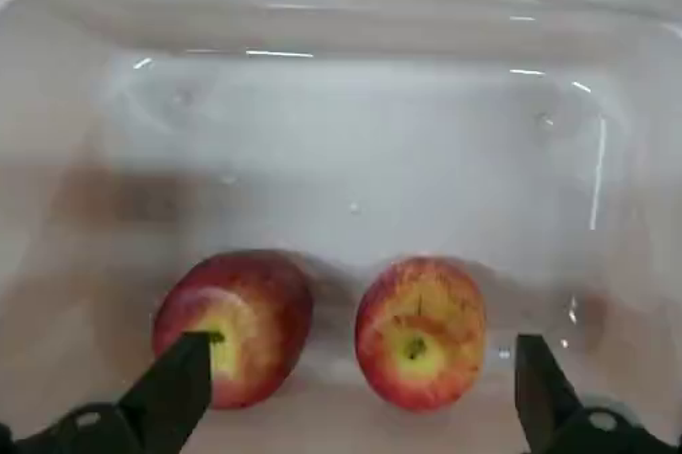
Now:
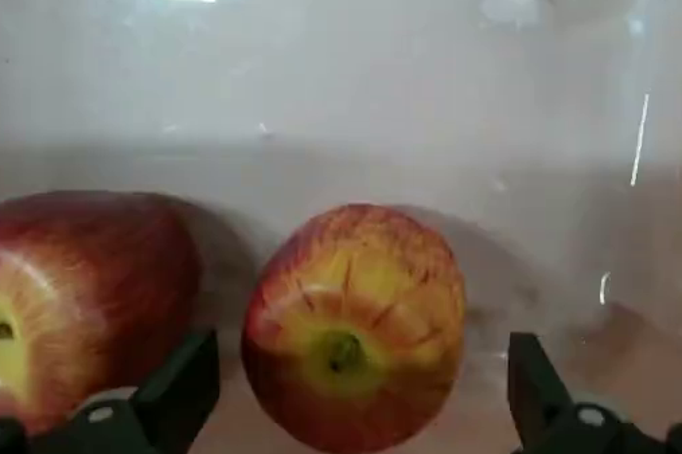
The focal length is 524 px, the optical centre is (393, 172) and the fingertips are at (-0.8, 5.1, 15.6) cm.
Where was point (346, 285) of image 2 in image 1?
[419, 310]
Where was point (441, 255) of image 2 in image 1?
[471, 291]
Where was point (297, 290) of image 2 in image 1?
[390, 313]
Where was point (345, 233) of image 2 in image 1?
[414, 278]
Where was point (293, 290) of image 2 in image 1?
[388, 313]
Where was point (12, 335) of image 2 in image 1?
[225, 339]
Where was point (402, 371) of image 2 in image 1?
[452, 360]
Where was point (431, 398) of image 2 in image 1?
[468, 375]
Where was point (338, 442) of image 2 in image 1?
[414, 403]
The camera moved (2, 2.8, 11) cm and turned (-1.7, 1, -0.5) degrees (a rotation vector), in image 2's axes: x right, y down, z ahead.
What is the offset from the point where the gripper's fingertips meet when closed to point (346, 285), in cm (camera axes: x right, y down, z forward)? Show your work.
In image 1: (419, 310)
Lens distortion: small
With the camera's turn undone = (419, 310) rotated by (1.7, -1, 0.5) degrees = (409, 294)
Disparity in x = 409 - 346 = 63 px
Pixels from centre = 409 - 393 = 16 px
Depth = (focal length * move right - pixels from centre * move ahead) / disparity = (524 * 2 - 16 * 11) / 63 = (1048 - 176) / 63 = 872 / 63 = 13.8 cm
Right of the camera = (x - centre x) * depth / focal length = (346 - 393) * 13.8 / 524 = -1.2 cm
Down from the camera = (y - centre y) * depth / focal length = (285 - 172) * 13.8 / 524 = 3.0 cm
From the fingertips = (right, down, depth) - fingertips = (-1.2, 3.0, 13.8) - (-0.8, 5.1, 15.6) = (-0.4, -2.1, -1.8) cm
Between the fingers? no
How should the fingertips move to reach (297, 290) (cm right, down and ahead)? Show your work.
In image 1: (390, 313)
Lens distortion: small
With the camera's turn undone = (390, 313) rotated by (1.7, -1, 0.5) degrees = (380, 296)
Disparity in x = 380 - 297 = 83 px
Pixels from centre = 380 - 393 = -13 px
Depth = (focal length * move right - pixels from centre * move ahead) / disparity = (524 * 2 - (-13) * 11) / 83 = (1048 - (-143)) / 83 = 1191 / 83 = 14.3 cm
Right of the camera = (x - centre x) * depth / focal length = (297 - 393) * 14.3 / 524 = -2.6 cm
Down from the camera = (y - centre y) * depth / focal length = (290 - 172) * 14.3 / 524 = 3.2 cm
From the fingertips = (right, down, depth) - fingertips = (-2.6, 3.2, 14.3) - (-0.8, 5.1, 15.6) = (-1.8, -1.9, -1.3) cm
Between the fingers? no
